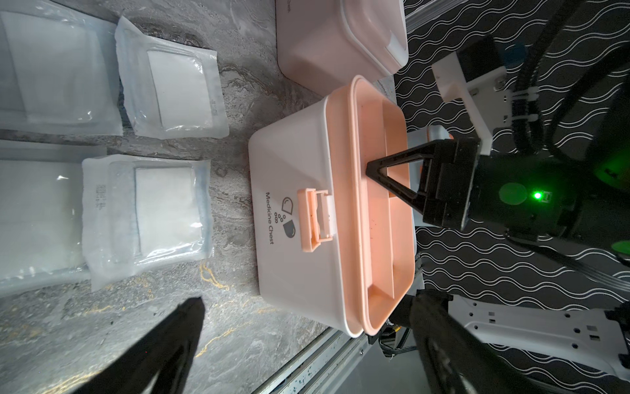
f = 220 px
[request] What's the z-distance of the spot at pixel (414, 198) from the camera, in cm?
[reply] 22.8 centimetres
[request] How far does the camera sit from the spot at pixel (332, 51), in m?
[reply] 0.298 metres
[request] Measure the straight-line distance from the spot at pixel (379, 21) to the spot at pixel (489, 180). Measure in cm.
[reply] 21.5 centimetres
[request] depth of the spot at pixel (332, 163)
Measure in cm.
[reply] 19.6 centimetres
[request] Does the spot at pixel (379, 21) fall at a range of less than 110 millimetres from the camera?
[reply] No
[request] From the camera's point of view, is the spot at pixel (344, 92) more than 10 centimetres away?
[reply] Yes
